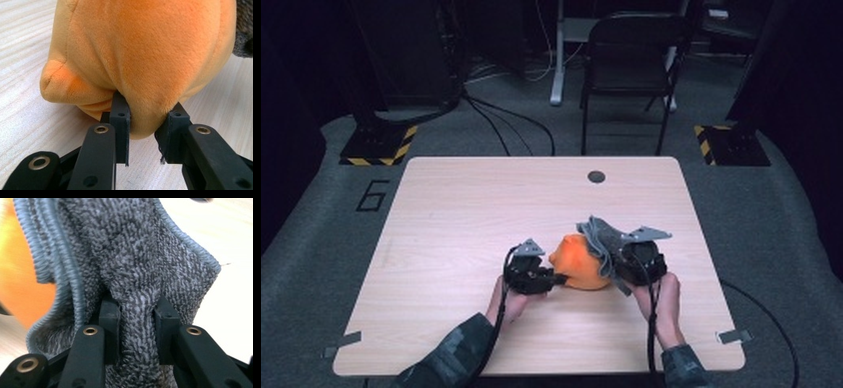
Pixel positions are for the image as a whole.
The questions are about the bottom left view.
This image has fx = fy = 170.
Give the depth of point [229, 294] relative to the camera. Spell it out.
Twenty-three centimetres
Of the two, point [202, 282] and point [209, 345], which one is farther back?
Point [202, 282]
I'd like the distance from the camera to the grey cloth at [135, 277]. Spell it out.
Eight centimetres
Camera distance of point [151, 317]? Spell it out.
Eight centimetres
